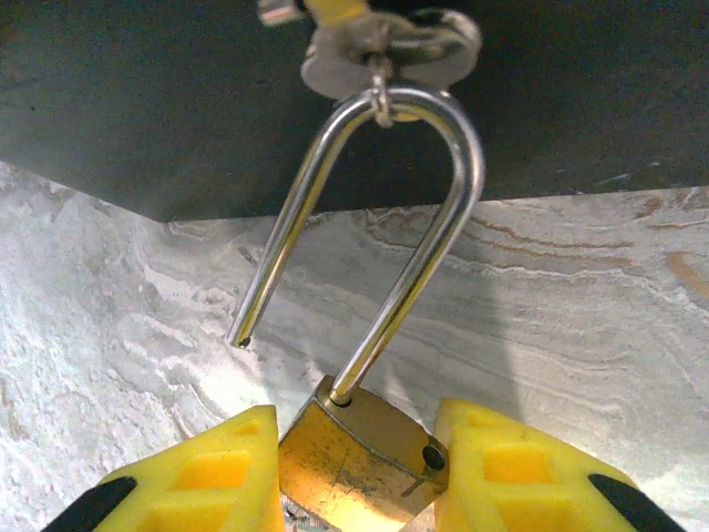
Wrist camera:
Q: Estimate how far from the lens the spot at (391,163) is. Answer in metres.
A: approx. 0.092 metres
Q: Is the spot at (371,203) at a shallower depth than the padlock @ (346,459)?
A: no
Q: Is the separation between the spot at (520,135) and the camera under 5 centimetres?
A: no
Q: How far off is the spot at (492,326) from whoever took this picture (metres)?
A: approx. 0.097 metres
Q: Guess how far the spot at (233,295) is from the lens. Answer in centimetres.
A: approx. 13.2 centimetres
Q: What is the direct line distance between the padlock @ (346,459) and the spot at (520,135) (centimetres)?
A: approx. 6.6 centimetres
